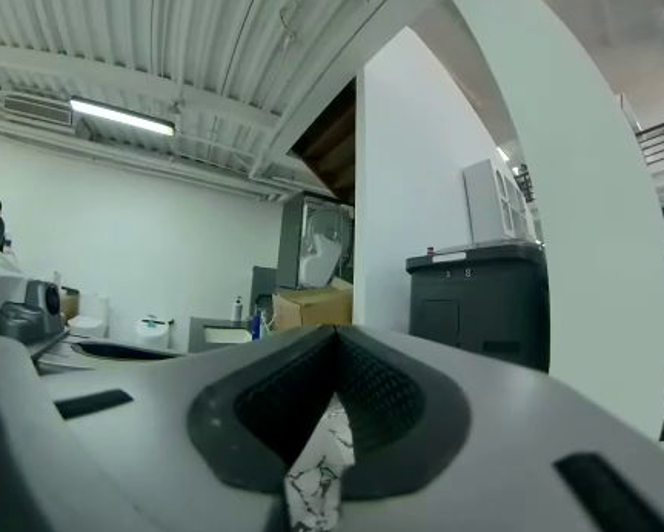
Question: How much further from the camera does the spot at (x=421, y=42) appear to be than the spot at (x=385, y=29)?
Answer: Close to 0.93 m.

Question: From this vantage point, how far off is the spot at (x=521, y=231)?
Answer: Its depth is about 1.76 m.

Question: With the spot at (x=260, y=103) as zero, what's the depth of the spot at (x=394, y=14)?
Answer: Close to -1.12 m.

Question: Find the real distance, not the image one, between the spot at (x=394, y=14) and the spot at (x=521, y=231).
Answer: I get 2.04 m.

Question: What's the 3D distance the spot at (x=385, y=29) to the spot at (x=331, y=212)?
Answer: 1.50 m or so.

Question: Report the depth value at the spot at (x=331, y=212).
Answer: Estimated at 2.06 m.

